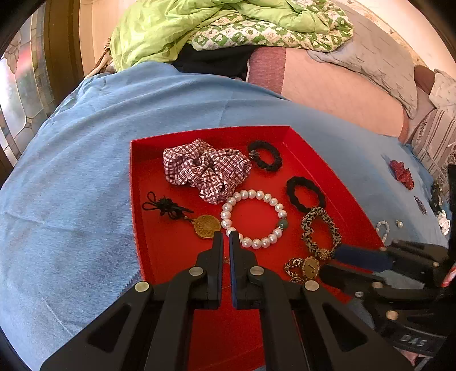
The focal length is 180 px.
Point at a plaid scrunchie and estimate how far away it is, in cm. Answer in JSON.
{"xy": [205, 168], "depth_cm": 16.6}
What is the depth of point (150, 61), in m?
0.363
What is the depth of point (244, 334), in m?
0.105
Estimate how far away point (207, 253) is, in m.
0.094
